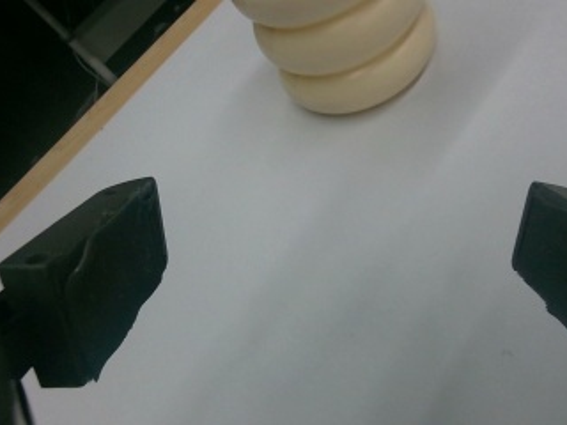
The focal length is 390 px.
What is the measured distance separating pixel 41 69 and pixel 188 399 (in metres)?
2.002

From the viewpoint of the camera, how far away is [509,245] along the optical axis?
160mm

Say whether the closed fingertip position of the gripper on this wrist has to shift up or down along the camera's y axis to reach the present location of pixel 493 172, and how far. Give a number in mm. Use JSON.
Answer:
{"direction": "up", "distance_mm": 21}

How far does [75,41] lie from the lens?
1491 millimetres

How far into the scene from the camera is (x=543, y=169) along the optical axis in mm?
169

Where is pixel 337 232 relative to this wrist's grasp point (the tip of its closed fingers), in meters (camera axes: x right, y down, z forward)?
(0.011, 0.009, 0.092)

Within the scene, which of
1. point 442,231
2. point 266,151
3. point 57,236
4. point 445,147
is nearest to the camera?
point 57,236

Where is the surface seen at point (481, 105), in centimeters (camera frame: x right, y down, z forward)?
(10.8, -5.9, 20.2)

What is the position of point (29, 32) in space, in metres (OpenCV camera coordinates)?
(-1.051, -0.747, 1.669)

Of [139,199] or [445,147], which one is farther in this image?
[445,147]

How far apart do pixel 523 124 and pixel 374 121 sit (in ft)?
0.264

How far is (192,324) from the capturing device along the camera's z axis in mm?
215

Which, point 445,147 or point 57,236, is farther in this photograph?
point 445,147

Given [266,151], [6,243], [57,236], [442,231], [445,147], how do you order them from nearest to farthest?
[57,236], [442,231], [445,147], [266,151], [6,243]

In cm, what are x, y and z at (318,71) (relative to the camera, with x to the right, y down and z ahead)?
(1.9, -7.7, 21.0)

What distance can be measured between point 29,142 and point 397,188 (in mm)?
2018

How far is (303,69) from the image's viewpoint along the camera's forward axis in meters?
0.212

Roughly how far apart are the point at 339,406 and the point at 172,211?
170 mm

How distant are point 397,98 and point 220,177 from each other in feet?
0.416

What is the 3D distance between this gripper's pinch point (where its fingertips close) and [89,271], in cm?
6.7

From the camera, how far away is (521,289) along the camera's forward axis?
0.489 ft

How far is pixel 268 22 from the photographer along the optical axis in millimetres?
193

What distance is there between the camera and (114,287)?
7.6cm

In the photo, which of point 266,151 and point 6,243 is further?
point 6,243

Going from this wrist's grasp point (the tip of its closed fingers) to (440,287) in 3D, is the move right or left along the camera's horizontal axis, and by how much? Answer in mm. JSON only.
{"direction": "right", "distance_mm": 51}

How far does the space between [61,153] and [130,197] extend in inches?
14.37

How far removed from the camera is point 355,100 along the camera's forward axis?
0.728ft
